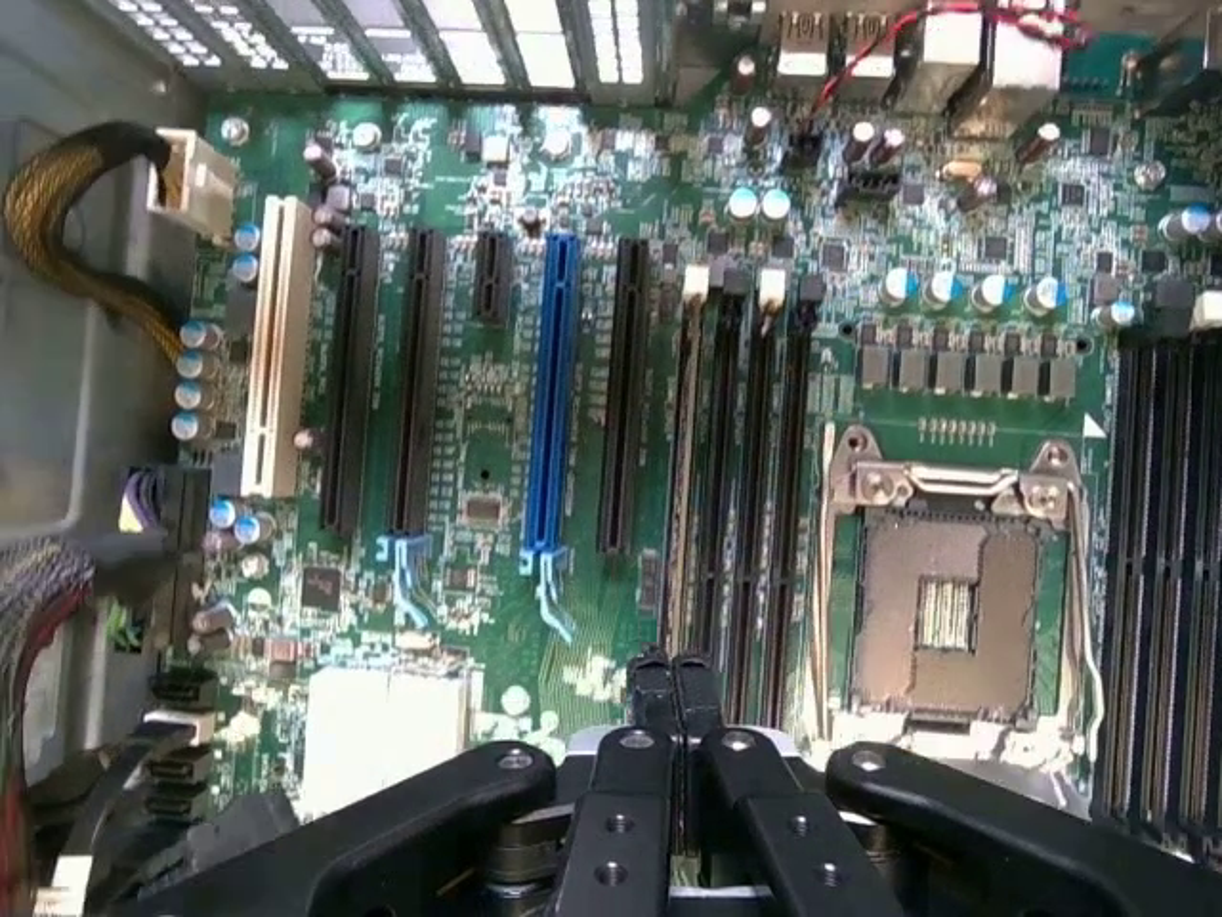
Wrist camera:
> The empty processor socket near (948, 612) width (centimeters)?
4.8 cm, roughly.
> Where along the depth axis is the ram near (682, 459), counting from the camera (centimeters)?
Its depth is about 21.7 cm.
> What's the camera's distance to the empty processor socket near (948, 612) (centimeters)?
Looks like 21.2 cm.
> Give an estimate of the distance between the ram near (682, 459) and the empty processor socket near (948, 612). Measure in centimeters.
That's roughly 8.7 cm.
